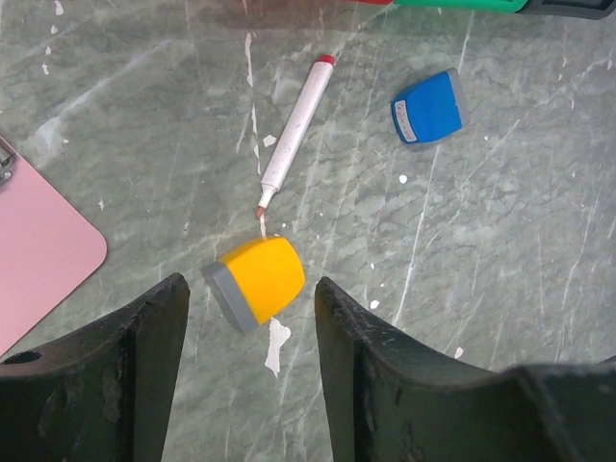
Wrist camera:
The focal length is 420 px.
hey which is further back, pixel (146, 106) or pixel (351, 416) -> I'd go with pixel (146, 106).
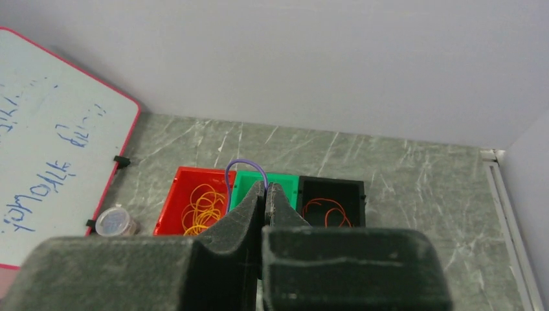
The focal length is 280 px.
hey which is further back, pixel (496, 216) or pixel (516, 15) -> I'd go with pixel (496, 216).
